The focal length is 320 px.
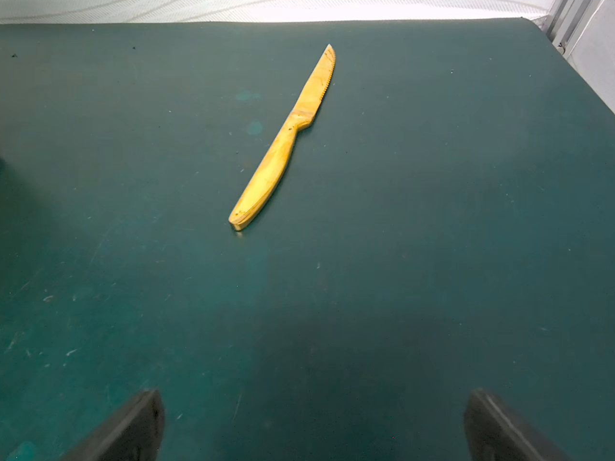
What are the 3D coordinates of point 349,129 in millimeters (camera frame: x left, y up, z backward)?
(-35, 78, -268)

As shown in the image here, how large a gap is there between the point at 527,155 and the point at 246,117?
22.5 centimetres

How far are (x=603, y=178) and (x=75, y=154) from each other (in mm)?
396

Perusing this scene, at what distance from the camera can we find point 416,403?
0.152m

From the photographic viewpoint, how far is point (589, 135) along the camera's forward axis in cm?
27.5

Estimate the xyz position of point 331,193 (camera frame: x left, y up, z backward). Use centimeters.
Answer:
(-1.6, 2.4, -22.6)

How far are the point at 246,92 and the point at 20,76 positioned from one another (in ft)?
0.715

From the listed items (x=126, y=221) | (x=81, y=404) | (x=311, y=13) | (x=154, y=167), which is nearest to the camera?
(x=81, y=404)

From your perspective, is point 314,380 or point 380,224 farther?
point 380,224

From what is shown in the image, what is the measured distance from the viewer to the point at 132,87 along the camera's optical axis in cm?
29.5

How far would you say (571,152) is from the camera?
10.28 inches

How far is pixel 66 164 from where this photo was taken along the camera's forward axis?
23.4cm

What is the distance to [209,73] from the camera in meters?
0.310

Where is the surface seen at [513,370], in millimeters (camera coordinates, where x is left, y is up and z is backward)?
(-102, -65, -163)

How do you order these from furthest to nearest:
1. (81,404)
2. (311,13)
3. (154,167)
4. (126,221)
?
(311,13), (154,167), (126,221), (81,404)

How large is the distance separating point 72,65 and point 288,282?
1.029 ft

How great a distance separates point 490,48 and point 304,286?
13.36 inches

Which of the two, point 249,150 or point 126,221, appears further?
point 249,150

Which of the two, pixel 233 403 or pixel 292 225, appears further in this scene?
pixel 292 225

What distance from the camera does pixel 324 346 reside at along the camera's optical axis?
166mm

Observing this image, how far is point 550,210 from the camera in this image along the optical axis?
22.4cm

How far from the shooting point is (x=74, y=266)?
186mm

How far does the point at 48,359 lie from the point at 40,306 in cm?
3.1
